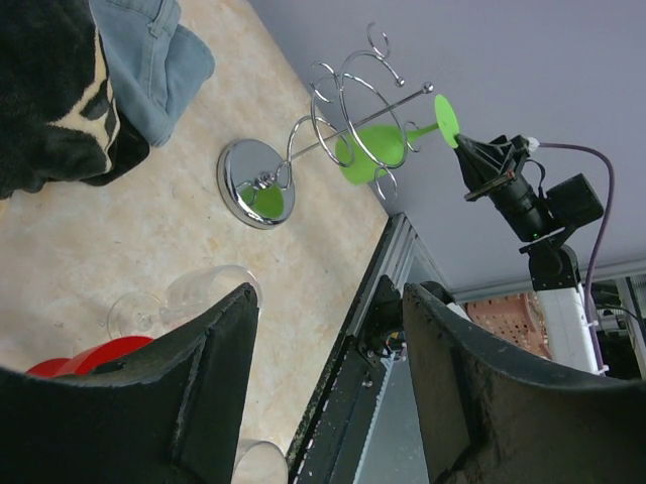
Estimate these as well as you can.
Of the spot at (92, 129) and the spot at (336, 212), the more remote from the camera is the spot at (336, 212).
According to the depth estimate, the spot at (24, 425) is 4.2 centimetres from the camera.
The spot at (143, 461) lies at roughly 6.5 centimetres from the camera.
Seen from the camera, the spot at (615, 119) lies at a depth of 69.4 centimetres.
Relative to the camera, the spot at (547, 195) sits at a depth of 55.0 centimetres.
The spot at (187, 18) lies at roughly 60.9 centimetres from the camera.
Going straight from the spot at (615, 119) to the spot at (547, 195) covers 29.2 centimetres.
